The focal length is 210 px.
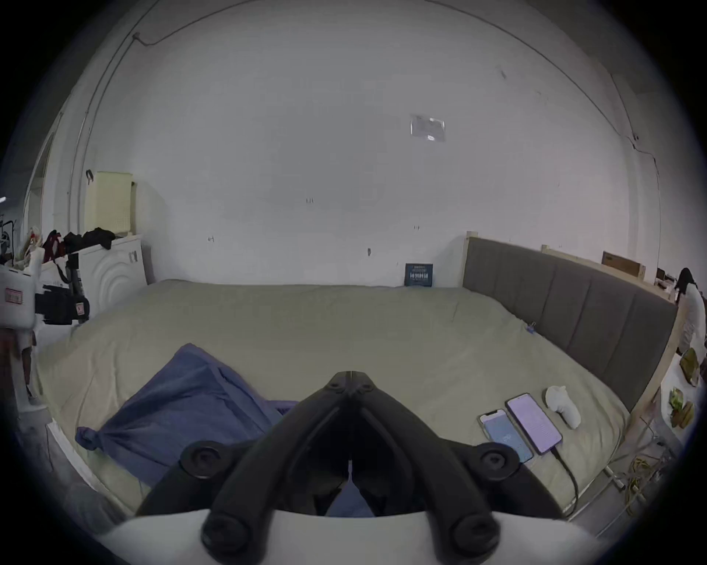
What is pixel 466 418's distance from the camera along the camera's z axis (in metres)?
0.322

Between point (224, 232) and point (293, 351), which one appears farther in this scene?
point (224, 232)

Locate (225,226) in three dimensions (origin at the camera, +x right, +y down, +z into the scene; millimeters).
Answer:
(-764, -338, 1072)

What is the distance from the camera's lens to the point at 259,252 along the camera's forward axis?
3.699 feet

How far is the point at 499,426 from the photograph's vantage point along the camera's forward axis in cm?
28.3

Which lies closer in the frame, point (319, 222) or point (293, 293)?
point (293, 293)

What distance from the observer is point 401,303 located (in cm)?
89.2

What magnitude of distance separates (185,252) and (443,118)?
187.1 centimetres

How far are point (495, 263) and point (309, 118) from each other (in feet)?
4.105

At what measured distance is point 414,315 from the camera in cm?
76.6

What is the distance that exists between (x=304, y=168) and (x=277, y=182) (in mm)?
168

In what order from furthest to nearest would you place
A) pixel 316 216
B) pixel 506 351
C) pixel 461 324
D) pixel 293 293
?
pixel 316 216 → pixel 293 293 → pixel 461 324 → pixel 506 351

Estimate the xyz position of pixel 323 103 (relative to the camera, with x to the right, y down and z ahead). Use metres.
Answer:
(-0.171, -1.036, 0.908)

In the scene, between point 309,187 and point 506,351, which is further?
point 309,187

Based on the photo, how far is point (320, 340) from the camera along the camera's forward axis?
0.600 meters

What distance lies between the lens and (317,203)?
3.536 ft

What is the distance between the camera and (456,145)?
3.305 ft

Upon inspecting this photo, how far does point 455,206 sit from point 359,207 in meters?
0.587

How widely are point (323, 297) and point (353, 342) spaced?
0.396 metres

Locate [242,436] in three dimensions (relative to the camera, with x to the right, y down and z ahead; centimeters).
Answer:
(-19.0, 26.4, 26.3)

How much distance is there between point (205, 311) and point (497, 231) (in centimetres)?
170.0

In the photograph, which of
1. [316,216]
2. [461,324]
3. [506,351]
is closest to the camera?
[506,351]

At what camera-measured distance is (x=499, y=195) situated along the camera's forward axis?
109.9 centimetres
